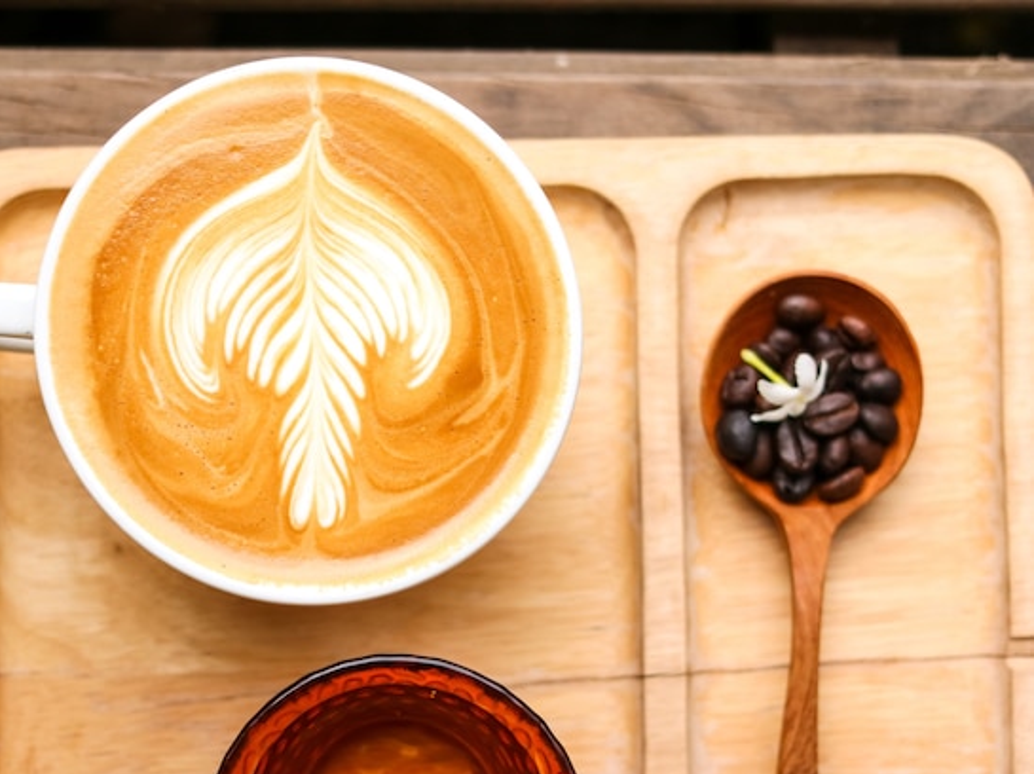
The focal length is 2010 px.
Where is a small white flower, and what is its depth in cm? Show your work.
Pixel: (790, 393)
Edge pixels: (754, 422), (826, 363)
Size in pixels = sqrt((826 - 754)**2 + (422 - 363)**2) = 93 px
Real size ~ 2.0 cm
Distance from the camera = focal length * real size / size in pixels = 2010 * 2.0 / 93 = 43.2 cm
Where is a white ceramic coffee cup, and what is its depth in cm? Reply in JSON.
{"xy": [35, 336], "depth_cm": 39.9}
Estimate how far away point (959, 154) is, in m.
0.448
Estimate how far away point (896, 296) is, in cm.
45.1
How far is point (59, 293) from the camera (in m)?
0.400
